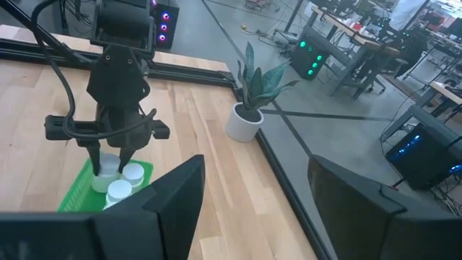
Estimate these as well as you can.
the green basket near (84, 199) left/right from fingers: 27.3 cm to the left
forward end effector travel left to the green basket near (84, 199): 24.9 cm
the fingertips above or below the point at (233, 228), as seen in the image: above
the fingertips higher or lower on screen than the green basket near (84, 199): higher
